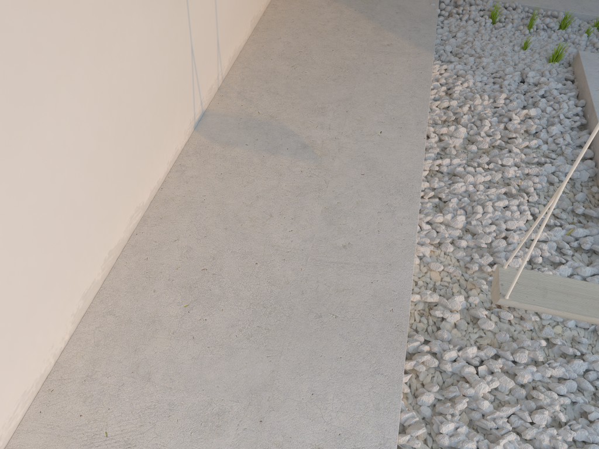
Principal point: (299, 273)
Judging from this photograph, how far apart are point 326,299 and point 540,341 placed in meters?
0.76

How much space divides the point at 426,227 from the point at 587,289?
2.60ft

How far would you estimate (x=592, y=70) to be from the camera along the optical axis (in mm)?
2912

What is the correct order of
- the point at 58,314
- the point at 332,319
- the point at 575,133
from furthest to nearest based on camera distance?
the point at 575,133 > the point at 332,319 > the point at 58,314

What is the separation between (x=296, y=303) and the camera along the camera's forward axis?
182 centimetres

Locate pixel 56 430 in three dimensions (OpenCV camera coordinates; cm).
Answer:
(-70, 45, 148)

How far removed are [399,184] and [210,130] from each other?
916 millimetres

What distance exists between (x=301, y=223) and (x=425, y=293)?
559 mm

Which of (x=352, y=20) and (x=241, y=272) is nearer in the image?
(x=241, y=272)

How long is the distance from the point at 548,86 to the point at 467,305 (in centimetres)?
166

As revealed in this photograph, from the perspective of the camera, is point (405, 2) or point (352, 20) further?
point (405, 2)

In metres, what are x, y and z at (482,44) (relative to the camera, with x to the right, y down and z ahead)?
(1.13, -1.41, 3.19)

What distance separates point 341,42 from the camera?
3055 millimetres

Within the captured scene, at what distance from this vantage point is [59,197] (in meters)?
1.45

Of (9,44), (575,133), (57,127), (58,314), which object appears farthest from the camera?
(575,133)

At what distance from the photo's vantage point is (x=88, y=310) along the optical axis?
175 centimetres

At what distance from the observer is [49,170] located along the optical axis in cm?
138

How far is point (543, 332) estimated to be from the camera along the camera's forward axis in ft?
6.13

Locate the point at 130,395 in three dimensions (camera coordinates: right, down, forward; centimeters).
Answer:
(-51, 37, 156)

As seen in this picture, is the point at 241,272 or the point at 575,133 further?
the point at 575,133

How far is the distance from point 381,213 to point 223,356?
2.99 feet

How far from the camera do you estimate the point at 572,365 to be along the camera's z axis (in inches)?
69.3

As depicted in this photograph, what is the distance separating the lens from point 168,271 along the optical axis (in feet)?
6.16
